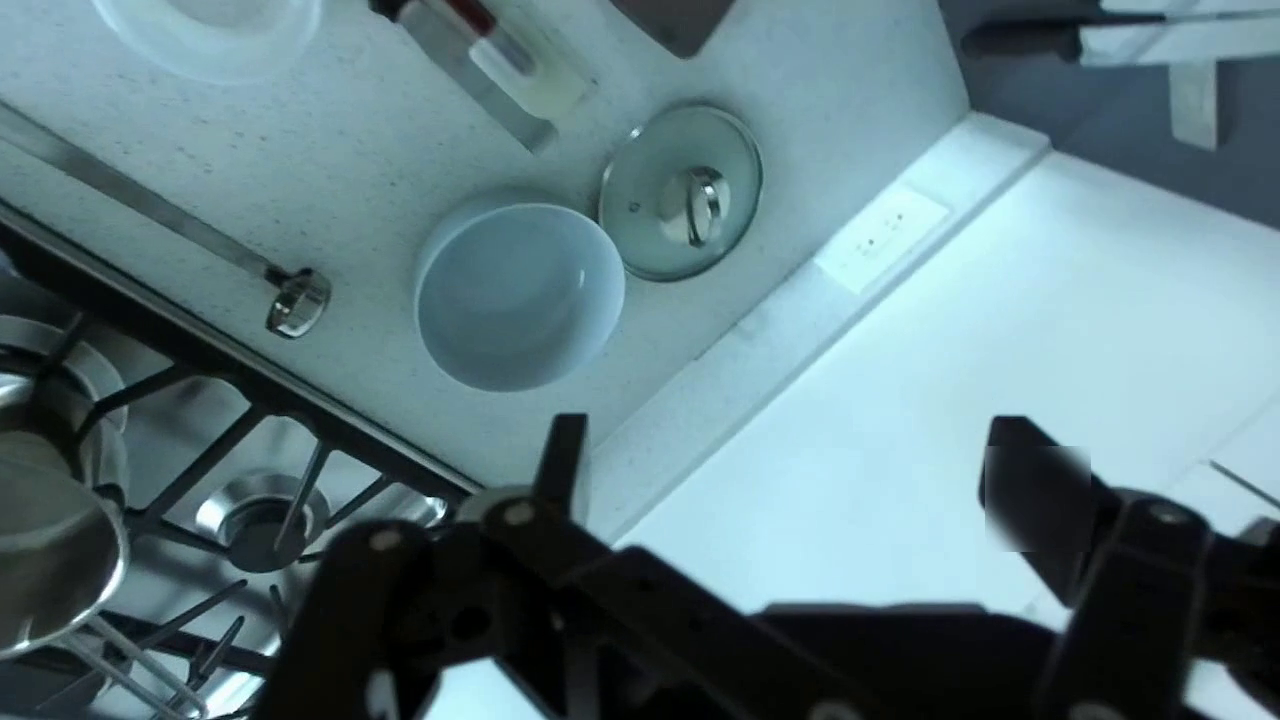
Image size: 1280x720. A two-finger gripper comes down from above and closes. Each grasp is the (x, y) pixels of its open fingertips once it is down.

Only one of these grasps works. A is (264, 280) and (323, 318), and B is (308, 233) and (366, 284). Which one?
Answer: A

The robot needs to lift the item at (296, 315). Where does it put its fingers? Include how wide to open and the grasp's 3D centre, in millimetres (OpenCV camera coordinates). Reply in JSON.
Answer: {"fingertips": [[264, 273], [327, 320]], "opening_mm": 60, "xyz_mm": [-271, -50, 570]}

